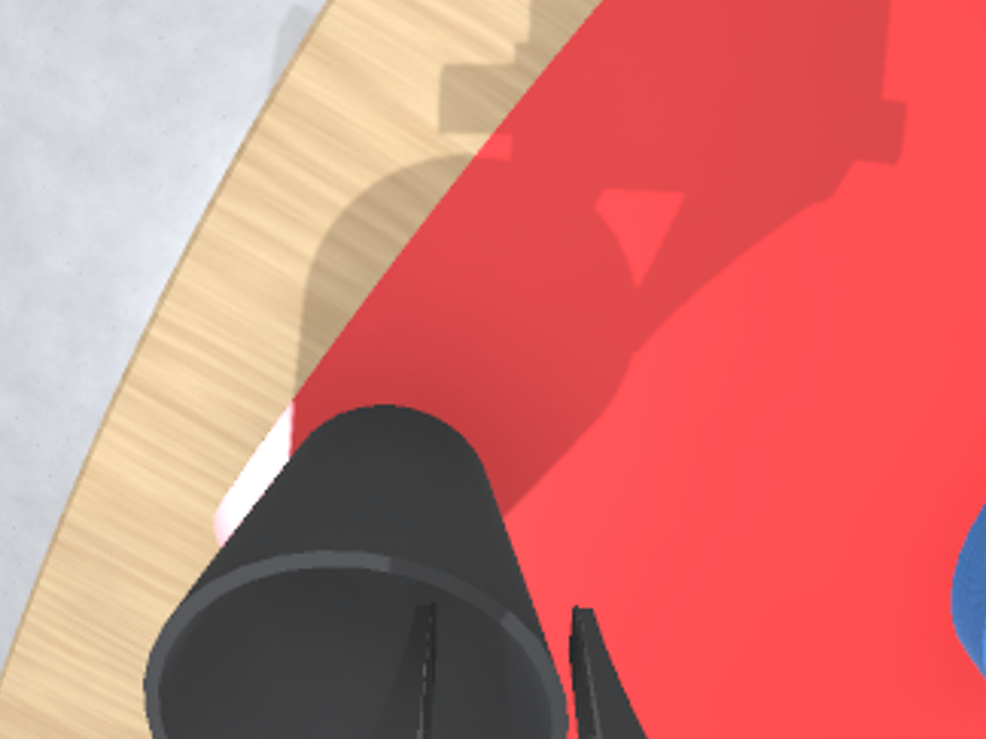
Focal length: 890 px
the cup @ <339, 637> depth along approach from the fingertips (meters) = 0.041
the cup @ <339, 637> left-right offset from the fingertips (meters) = left by 0.041
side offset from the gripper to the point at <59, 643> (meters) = left by 0.140
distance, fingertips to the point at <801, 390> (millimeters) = 110
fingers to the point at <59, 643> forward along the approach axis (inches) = 2.6
